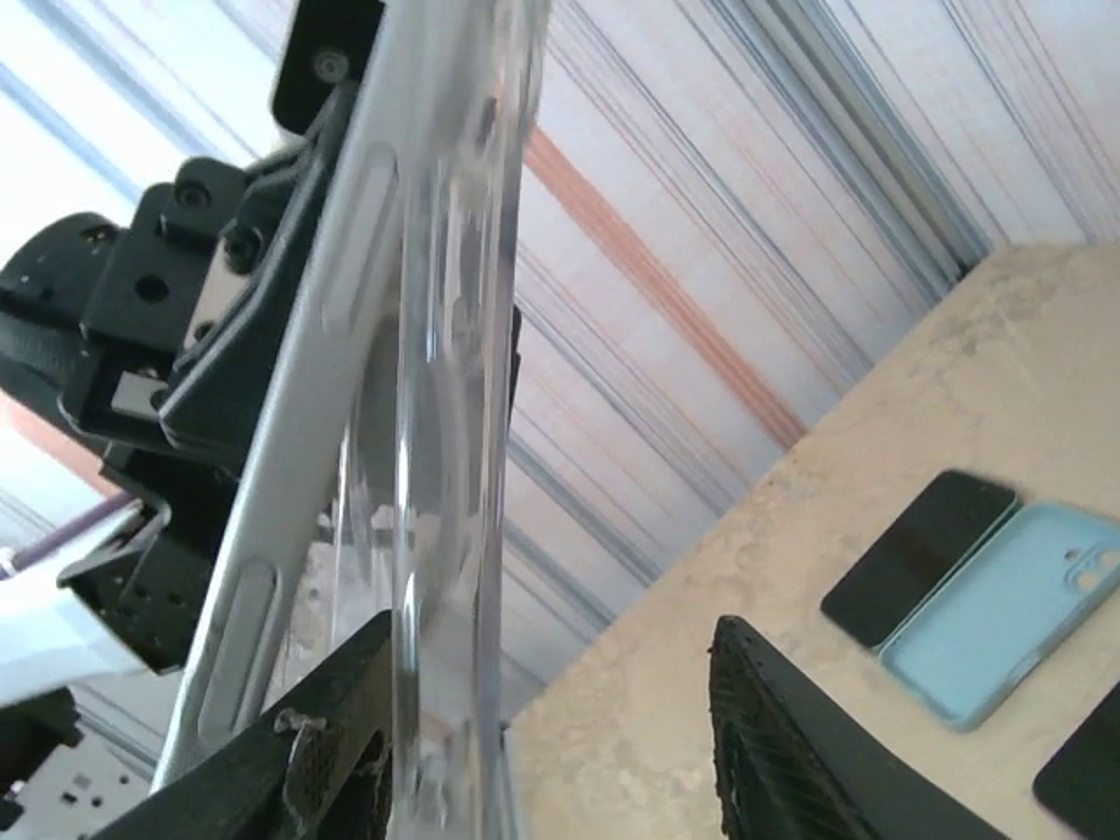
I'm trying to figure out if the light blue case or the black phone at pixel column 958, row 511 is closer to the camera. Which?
light blue case

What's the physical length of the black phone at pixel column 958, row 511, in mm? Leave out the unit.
146

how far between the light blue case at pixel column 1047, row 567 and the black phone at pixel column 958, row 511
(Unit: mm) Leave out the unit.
77

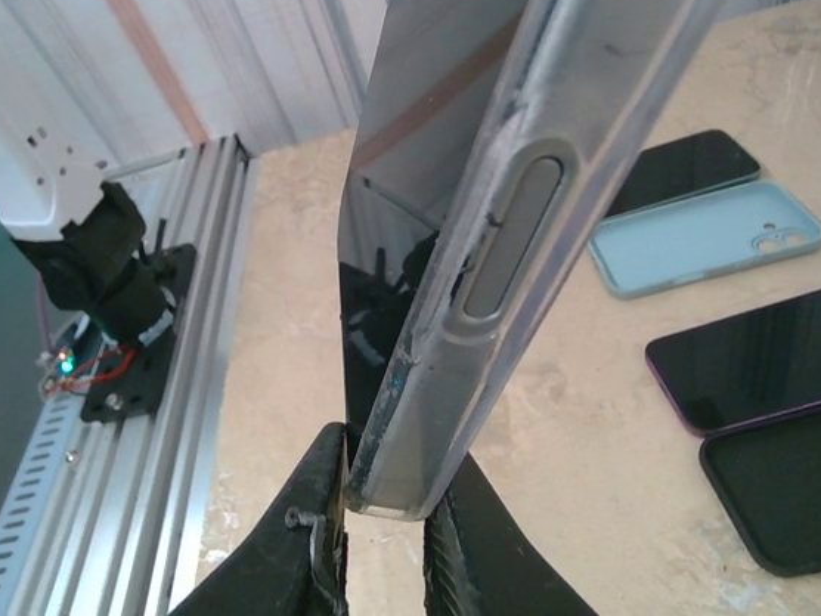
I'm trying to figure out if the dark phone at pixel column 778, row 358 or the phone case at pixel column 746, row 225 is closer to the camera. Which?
dark phone

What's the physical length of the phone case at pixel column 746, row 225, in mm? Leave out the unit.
155

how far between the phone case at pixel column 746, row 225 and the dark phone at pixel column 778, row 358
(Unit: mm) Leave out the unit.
119

